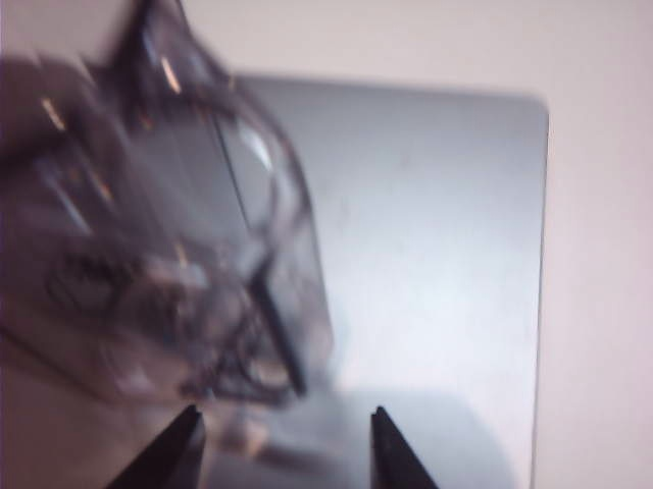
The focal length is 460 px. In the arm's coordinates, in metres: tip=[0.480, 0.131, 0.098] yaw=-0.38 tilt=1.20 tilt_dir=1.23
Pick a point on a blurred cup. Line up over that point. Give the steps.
Blurred cup: pixel (174, 256)
Going straight down, the gripper lands at: (317, 471)
Error right in the picture: about -0.058 m
Error up in the picture: about 0.075 m
Picture right, in the arm's axes = (cos(yaw), sin(yaw)) = (cos(-0.38), sin(-0.38)) = (0.929, -0.371)
Picture up, in the arm's axes = (-sin(yaw), cos(yaw)) = (0.371, 0.929)
Move = error right * picture right + error up * picture up = -0.058 * (0.929, -0.371) + 0.075 * (0.371, 0.929) = (-0.026, 0.091) m
New position = tip + move = (0.480, 0.131) + (-0.026, 0.091) = (0.454, 0.222) m
Length of the move = sqrt((-0.026)^2 + 0.091^2) = 0.095 m
Lined up already (within 0.02 m)? 0.095 >= 0.02, so no
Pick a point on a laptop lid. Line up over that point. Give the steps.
Laptop lid: pixel (429, 234)
Going straight down, the gripper lands at: (317, 471)
Error right in the picture: about 0.038 m
Error up in the picture: about 0.077 m
Picture right, in the arm's axes = (cos(yaw), sin(yaw)) = (cos(-0.38), sin(-0.38)) = (0.929, -0.371)
Picture up, in the arm's axes = (-sin(yaw), cos(yaw)) = (0.371, 0.929)
Move = error right * picture right + error up * picture up = 0.038 * (0.929, -0.371) + 0.077 * (0.371, 0.929) = (0.064, 0.057) m
New position = tip + move = (0.480, 0.131) + (0.064, 0.057) = (0.544, 0.188) m
Length of the move = sqrt(0.064^2 + 0.057^2) = 0.086 m
Lined up already (within 0.02 m)? 0.086 >= 0.02, so no
